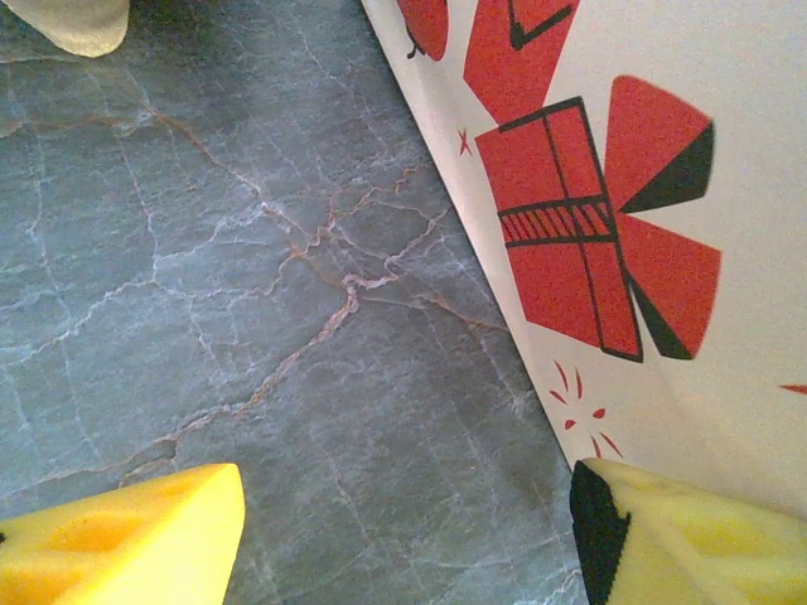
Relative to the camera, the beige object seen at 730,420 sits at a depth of 8cm.
